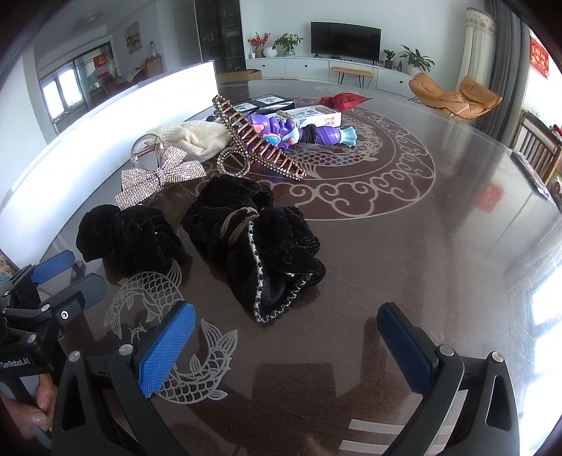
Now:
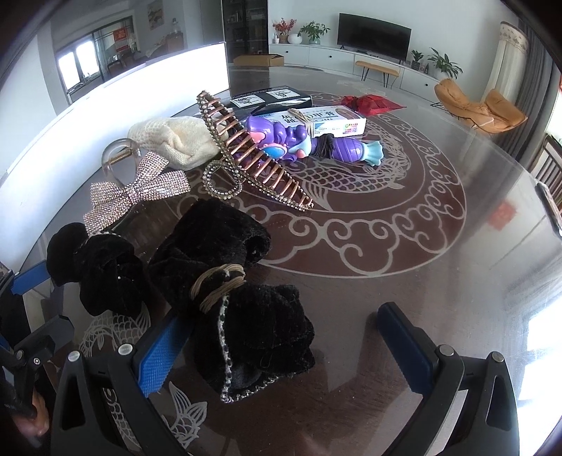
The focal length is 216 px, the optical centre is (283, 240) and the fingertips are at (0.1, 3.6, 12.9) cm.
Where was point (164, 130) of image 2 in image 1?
[180, 130]
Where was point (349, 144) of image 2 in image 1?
[328, 130]
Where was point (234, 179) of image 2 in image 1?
[242, 161]
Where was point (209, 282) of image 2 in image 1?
[235, 218]
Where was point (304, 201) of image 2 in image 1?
[299, 172]
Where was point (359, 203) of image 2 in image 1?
[342, 172]
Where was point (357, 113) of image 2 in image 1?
[333, 109]
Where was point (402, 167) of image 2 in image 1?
[375, 146]
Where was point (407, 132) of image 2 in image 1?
[378, 121]
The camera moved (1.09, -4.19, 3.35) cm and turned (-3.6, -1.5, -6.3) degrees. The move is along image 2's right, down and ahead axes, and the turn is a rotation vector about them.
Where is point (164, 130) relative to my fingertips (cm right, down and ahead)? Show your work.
In image 1: (180, 130)
Lens distortion: too large to triangulate
Estimated depth ≈ 13.8 cm
Right of the camera ≈ -9.6 cm
Down from the camera ≈ -8.9 cm
From the fingertips = (right, down, depth) - fingertips = (-9.6, -8.9, 13.8) - (0.1, 3.6, 12.9) = (-9.7, -12.5, 0.9) cm
Between the fingers? no
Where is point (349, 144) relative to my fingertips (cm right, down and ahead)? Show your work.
In image 1: (328, 130)
Lens distortion: too large to triangulate
Estimated depth ≈ 15.6 cm
Right of the camera ≈ 5.3 cm
Down from the camera ≈ -7.8 cm
From the fingertips = (right, down, depth) - fingertips = (5.3, -7.8, 15.6) - (0.1, 3.6, 12.9) = (5.2, -11.4, 2.7) cm
Between the fingers? no
